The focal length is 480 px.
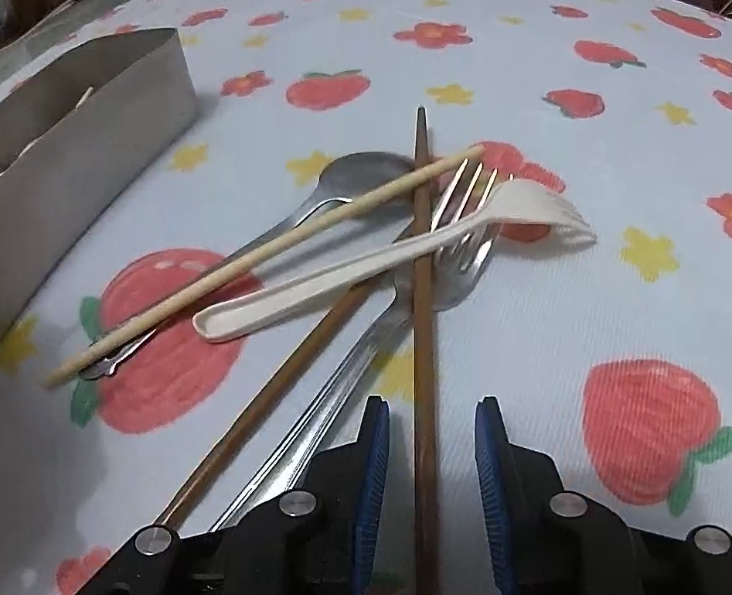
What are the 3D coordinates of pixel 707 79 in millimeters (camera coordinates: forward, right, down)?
(256, 245, -164)

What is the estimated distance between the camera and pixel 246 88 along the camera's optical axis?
10.84 inches

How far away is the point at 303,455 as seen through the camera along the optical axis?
0.13 m

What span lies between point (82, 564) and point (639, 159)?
0.916ft

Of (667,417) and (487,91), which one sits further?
(487,91)

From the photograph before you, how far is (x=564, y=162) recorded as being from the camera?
0.20m

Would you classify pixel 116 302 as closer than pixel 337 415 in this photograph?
No

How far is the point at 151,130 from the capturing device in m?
0.23

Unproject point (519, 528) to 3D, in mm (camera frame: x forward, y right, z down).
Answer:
(71, 25, 40)

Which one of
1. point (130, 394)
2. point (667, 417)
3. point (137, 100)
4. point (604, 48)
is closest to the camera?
point (667, 417)

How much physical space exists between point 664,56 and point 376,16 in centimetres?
23.4

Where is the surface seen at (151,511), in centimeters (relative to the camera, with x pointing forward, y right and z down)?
(12.1, -6.5, 6.2)

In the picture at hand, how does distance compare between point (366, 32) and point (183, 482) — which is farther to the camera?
point (366, 32)

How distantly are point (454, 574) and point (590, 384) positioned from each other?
69 mm

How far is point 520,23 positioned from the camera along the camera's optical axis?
31.7 cm

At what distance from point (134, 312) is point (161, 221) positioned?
0.168 ft

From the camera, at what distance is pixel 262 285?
169mm

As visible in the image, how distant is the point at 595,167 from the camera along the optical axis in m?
0.19

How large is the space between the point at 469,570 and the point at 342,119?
211 mm

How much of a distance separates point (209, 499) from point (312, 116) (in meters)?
0.19

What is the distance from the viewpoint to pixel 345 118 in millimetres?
236

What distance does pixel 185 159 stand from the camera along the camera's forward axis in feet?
0.76

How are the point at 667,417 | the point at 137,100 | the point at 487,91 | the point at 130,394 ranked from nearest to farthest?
the point at 667,417 < the point at 130,394 < the point at 137,100 < the point at 487,91
